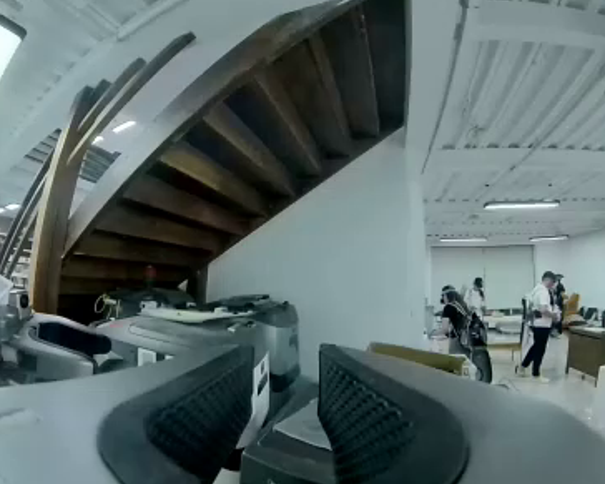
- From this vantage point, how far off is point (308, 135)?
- Around 154 cm.
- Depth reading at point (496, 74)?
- The camera is 124 cm from point (496, 74).
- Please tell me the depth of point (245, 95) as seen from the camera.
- Close to 101 cm.
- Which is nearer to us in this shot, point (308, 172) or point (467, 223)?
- That would be point (308, 172).
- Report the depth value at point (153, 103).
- Its depth is about 130 cm.
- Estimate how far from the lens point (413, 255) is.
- The depth is 178 cm.
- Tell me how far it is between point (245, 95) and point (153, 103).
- About 77 cm apart.
